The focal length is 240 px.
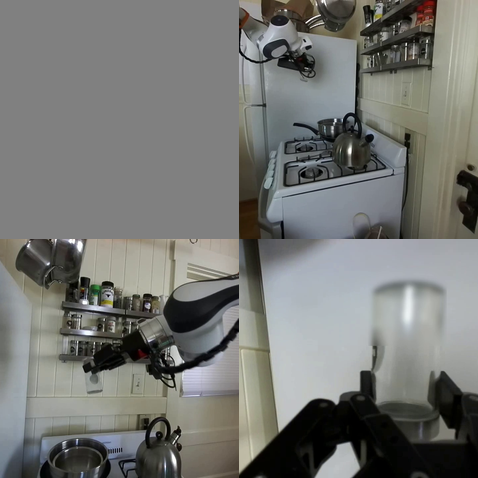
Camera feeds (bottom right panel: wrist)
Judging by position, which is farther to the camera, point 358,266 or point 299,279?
point 299,279

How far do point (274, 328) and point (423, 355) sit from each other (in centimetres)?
52.9

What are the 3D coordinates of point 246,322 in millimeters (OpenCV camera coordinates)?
(-278, -89, 603)

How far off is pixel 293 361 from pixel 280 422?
15.1cm

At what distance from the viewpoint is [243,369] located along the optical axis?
572 millimetres

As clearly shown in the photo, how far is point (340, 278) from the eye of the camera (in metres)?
0.507

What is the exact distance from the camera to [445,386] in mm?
146

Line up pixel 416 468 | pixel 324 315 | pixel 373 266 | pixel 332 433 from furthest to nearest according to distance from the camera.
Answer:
pixel 324 315
pixel 373 266
pixel 332 433
pixel 416 468

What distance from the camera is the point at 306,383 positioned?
548 mm

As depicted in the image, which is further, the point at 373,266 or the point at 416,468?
the point at 373,266

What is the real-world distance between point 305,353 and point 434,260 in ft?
1.065

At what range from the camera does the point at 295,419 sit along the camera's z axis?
106 mm

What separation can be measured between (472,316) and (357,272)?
0.237m

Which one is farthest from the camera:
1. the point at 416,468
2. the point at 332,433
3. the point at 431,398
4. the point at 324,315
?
the point at 324,315

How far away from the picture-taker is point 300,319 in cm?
56.6

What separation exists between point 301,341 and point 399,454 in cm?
51.0

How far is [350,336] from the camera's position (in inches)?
19.33

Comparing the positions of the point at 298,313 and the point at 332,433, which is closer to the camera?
the point at 332,433

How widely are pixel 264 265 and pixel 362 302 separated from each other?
331 mm

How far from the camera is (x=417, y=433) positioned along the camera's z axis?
0.461 ft

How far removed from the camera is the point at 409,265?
0.426 m

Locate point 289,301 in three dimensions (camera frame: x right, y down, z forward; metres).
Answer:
(-0.166, -0.136, 0.586)

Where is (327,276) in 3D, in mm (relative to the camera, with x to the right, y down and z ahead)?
(-66, -177, 525)
